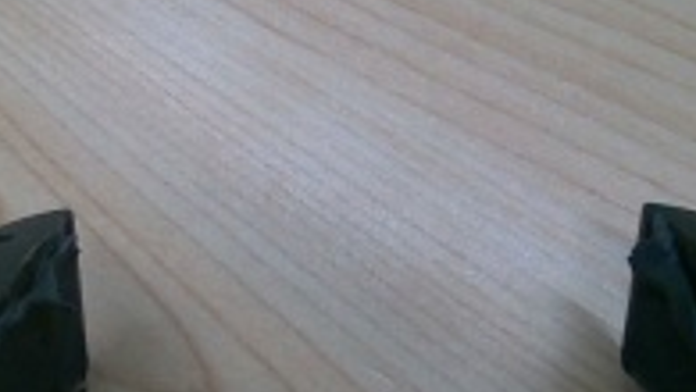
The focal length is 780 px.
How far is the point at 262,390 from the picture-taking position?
109 millimetres

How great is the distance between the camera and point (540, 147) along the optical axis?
0.422 ft

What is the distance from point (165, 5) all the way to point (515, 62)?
0.208 feet

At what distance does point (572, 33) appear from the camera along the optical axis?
0.456ft

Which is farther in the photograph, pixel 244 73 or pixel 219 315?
pixel 244 73

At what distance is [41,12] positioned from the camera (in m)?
0.136

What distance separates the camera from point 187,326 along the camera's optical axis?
4.43 inches

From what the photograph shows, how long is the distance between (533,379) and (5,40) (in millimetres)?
105

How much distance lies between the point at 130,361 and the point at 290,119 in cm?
4.8

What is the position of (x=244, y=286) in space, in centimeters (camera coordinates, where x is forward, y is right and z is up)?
(11.5, -1.6, -1.4)

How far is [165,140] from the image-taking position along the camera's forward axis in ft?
0.415

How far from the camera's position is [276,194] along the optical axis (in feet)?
0.405

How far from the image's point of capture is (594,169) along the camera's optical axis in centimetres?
12.7

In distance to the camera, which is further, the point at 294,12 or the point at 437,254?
the point at 294,12

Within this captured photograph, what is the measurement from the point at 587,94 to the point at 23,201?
94 mm

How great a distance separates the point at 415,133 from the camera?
0.129 metres

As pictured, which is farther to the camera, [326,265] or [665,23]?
[665,23]

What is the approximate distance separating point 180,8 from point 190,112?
2.3cm

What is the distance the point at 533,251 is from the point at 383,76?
0.127 ft

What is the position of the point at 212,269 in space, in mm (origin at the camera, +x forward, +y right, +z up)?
(117, -21, -11)

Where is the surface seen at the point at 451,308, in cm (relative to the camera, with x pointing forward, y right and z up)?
(11.6, 1.5, -1.7)
